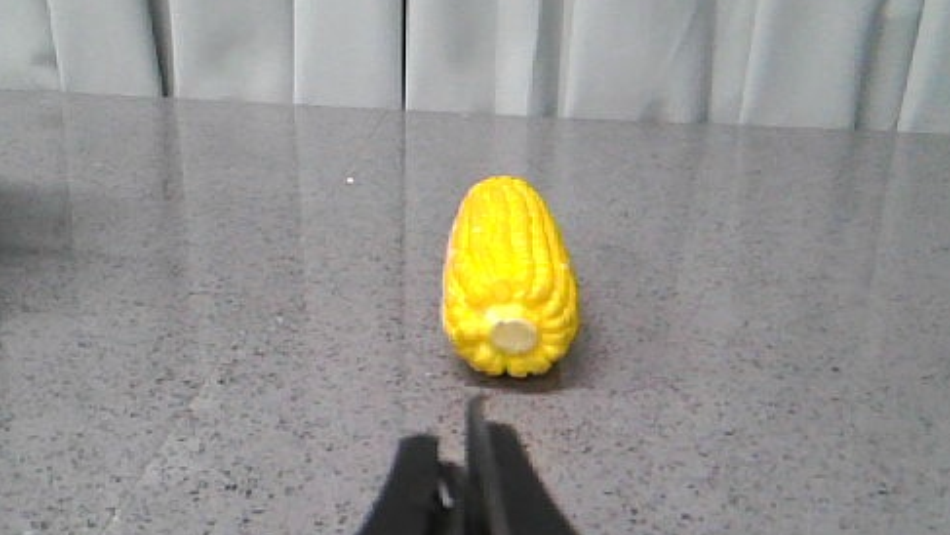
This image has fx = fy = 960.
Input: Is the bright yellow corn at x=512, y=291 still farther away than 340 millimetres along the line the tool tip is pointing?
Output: No.
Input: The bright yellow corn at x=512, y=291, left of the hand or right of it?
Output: right
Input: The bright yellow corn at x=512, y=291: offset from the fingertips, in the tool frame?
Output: Right 20 millimetres, down 66 millimetres and forward 216 millimetres.
